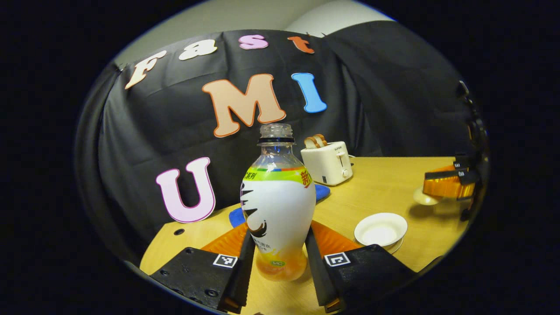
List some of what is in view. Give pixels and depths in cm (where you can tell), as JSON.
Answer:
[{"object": "lid", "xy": [425, 199]}, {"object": "teacup", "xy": [380, 229], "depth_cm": 16.4}]

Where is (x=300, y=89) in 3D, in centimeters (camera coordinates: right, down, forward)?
(11.9, -48.0, 74.4)

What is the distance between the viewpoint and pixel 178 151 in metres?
0.54

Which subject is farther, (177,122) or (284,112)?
(284,112)

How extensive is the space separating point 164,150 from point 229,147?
0.34 m

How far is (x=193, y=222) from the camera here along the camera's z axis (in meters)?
0.45

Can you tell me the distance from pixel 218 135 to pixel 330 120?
2.190ft

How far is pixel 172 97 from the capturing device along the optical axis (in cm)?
48.0

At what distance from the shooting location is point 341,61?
0.84 metres

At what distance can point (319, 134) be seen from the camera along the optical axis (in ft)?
2.08

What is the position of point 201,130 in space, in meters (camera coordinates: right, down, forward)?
(-0.371, -0.155, 0.566)

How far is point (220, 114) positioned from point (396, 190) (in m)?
0.77

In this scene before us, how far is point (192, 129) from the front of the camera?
0.55m

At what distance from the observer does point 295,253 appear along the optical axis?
0.328 feet

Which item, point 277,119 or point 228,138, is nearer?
point 228,138

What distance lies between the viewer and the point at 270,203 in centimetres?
8.3

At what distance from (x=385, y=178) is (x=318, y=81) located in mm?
786

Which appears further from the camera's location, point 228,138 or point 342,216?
point 228,138
